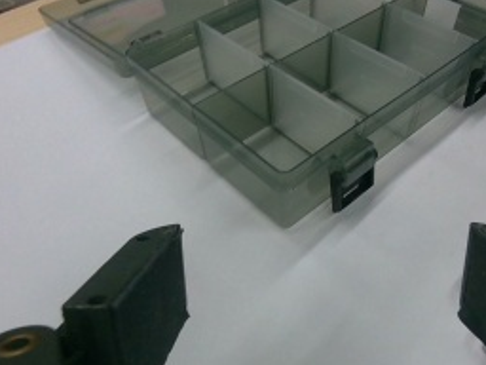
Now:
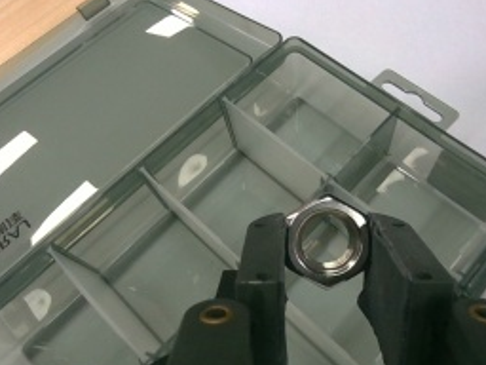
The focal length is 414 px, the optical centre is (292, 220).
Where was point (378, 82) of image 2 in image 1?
out of view
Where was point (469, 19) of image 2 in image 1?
out of view
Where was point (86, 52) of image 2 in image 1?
out of view
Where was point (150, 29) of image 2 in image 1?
out of view
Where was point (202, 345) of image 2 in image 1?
on the gripper
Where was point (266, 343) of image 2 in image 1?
on the gripper
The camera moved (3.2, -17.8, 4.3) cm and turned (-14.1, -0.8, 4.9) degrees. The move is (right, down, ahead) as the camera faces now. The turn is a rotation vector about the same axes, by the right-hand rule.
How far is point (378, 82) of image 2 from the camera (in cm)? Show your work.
Same point in image 1: out of view, so can't triangulate
Depth by eye ≈ 19.5 cm
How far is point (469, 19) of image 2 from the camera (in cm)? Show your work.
Same point in image 1: out of view, so can't triangulate
Depth by eye ≈ 25.1 cm
